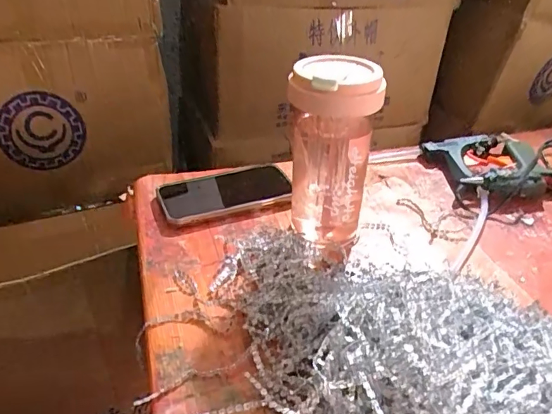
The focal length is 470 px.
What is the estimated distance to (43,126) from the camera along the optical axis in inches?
43.33

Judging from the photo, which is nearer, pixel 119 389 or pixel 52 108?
pixel 119 389

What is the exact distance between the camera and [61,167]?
1203 millimetres

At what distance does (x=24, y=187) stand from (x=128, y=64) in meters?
0.443

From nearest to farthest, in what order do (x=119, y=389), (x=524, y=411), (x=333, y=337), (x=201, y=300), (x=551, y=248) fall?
(x=524, y=411)
(x=333, y=337)
(x=201, y=300)
(x=551, y=248)
(x=119, y=389)

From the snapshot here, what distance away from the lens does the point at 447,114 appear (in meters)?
1.724

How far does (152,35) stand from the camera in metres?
1.061

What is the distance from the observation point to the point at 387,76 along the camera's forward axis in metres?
1.599

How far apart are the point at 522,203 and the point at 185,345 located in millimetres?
410

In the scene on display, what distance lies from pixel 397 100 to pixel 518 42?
1.441 ft

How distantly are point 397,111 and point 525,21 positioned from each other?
49.9cm

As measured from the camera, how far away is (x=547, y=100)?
178.2cm

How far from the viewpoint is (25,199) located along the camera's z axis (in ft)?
4.063

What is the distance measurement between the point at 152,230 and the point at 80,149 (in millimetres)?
767

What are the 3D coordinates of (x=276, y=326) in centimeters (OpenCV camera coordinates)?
(0.1, 9.4, 36.7)

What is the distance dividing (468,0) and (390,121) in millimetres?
482

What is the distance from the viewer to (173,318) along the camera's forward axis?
1.266ft

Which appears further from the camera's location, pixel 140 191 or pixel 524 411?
pixel 140 191

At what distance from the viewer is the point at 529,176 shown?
0.544m

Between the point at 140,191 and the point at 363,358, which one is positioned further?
the point at 140,191

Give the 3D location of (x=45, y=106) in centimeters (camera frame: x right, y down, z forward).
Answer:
(-52.7, -23.0, 108.4)

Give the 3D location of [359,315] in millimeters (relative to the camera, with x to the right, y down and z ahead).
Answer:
(57, 73, 314)

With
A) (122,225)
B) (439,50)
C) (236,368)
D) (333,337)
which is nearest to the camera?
(333,337)
